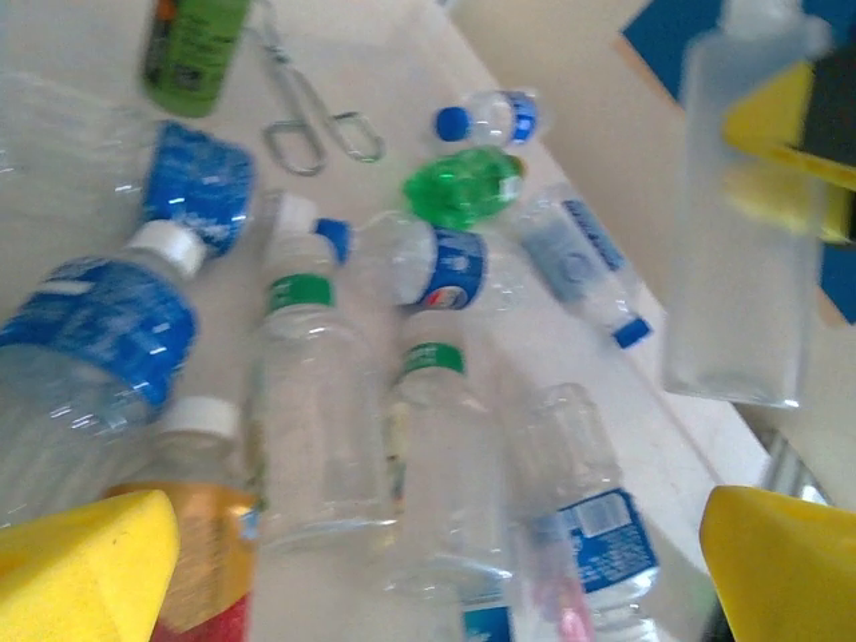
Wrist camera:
[request] Would a right-to-left scan of this photo reach the green bottle at (459, 190) before the white cap at (167, 240)? Return JSON.
[reply] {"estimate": "yes"}
[request] If a bug swapped left and right in a detector, which object would it wrongly call the right one, the green bottle at (459, 190) or the white cap at (167, 240)? Return JSON.
[reply] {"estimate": "the white cap"}
[request] With +z pointing forward from the camera, does the white cap at (167, 240) have the lesser z coordinate compared with the green bottle at (459, 190)? Return JSON.
[reply] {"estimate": "yes"}
